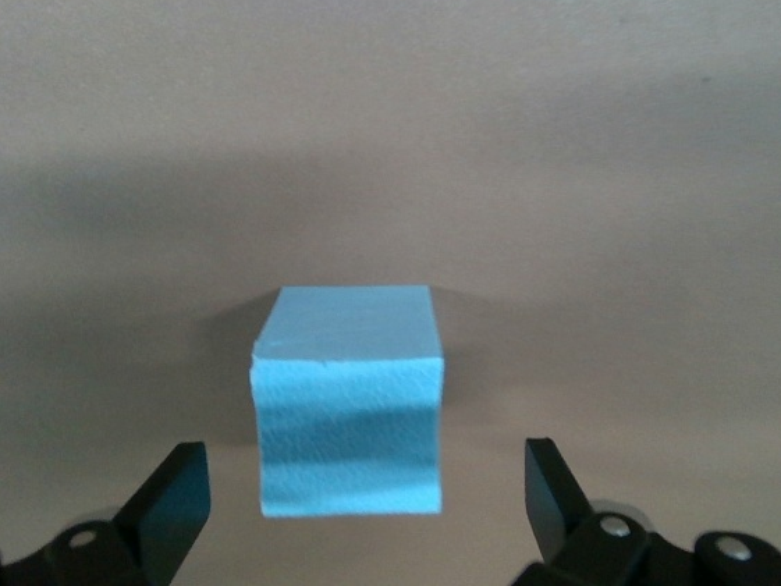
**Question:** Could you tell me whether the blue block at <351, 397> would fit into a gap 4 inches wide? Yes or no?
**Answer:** Yes.

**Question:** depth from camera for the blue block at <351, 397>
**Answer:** Approximately 14.7 centimetres.

